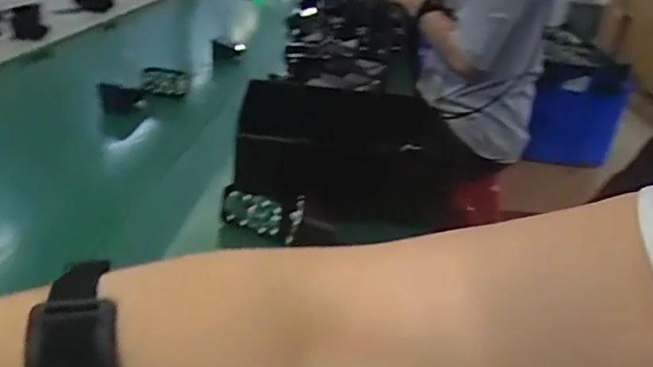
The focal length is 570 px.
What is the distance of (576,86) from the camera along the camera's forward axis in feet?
4.500

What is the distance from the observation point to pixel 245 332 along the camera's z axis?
25.6 centimetres

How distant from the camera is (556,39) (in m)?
1.581

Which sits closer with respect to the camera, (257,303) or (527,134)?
(257,303)

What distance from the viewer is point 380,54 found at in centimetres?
103.1

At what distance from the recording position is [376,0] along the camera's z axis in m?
1.244

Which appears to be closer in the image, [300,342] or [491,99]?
[300,342]

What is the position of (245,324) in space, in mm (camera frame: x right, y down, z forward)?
(-36, 63, 256)

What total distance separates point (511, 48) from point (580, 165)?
0.611 m

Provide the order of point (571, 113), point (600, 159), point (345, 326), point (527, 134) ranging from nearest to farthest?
point (345, 326)
point (527, 134)
point (571, 113)
point (600, 159)

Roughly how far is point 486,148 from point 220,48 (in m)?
0.640

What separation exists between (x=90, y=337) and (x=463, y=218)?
1.137 metres

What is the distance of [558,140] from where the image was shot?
147.3 cm

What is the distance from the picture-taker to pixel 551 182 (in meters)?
1.679

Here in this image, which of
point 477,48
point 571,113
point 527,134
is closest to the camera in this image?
point 477,48

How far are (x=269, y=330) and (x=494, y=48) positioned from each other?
3.279ft

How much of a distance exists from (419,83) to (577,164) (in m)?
0.620

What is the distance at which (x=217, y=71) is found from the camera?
41.79 inches

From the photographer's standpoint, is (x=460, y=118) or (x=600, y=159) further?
(x=600, y=159)

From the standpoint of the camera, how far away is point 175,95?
84.3cm

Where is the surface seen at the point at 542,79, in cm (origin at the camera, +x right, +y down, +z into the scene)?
(48.3, -23.4, 127.5)

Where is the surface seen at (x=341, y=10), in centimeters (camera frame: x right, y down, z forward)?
(3.3, -36.5, 120.4)

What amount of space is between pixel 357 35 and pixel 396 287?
94.6 cm
